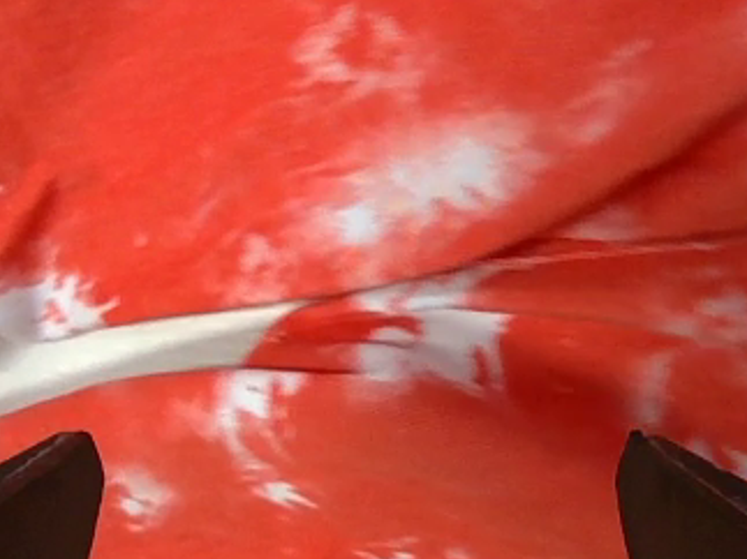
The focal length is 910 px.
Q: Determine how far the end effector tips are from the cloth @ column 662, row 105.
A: 0.133 m
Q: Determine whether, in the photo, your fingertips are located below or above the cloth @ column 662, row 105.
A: below
